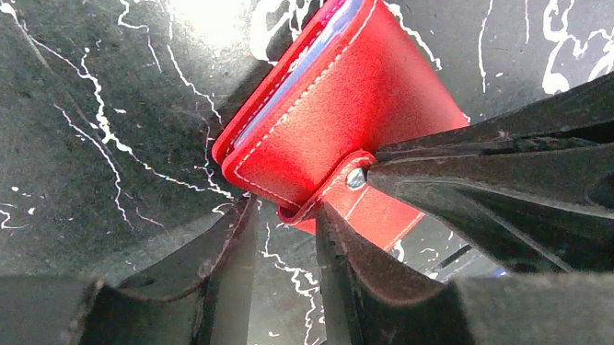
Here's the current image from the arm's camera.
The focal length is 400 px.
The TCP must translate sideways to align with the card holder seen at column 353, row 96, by 0.023 m right.
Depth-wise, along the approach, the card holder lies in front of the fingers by 0.017 m.
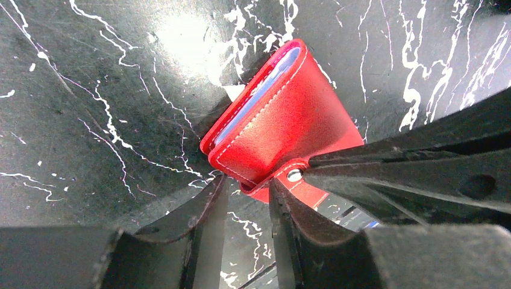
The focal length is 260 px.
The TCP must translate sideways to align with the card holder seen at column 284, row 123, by 0.020 m right.
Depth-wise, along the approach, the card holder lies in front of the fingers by 0.013 m.
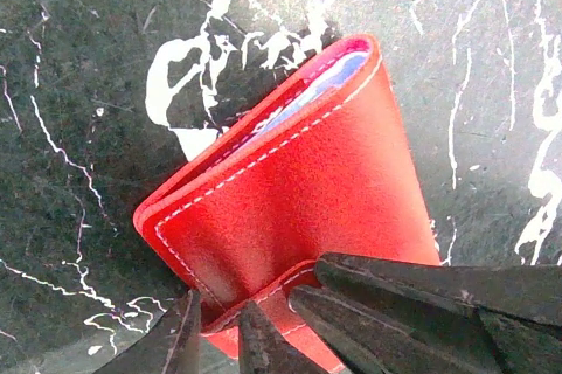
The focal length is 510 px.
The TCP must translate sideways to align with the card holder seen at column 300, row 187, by 0.022 m right.
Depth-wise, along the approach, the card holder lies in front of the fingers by 0.012 m.
